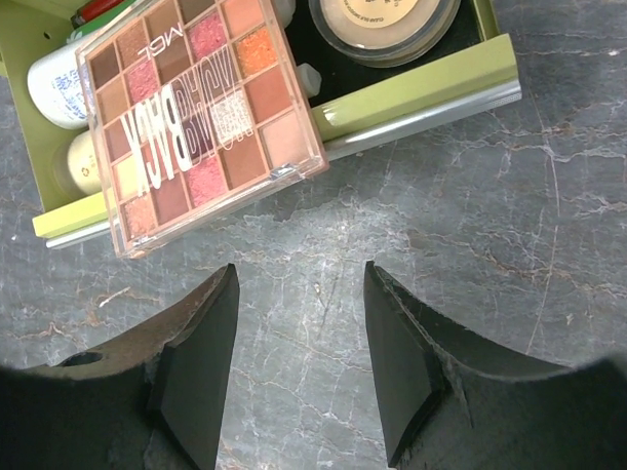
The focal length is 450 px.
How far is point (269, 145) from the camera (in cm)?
16.4
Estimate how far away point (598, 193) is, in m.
0.184
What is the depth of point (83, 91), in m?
0.212
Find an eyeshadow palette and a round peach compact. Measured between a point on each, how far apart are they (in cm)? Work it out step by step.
Eyeshadow palette: at (202, 126), depth ≈ 17.6 cm
Round peach compact: at (384, 17), depth ≈ 18.0 cm
Offset across the image ≈ 8.6 cm
Depth offset = 18.0 - 17.6 = 0.4 cm
Total distance = √(offset across the image² + depth offset²) = √(8.6² + 0.4²) = 8.6 cm
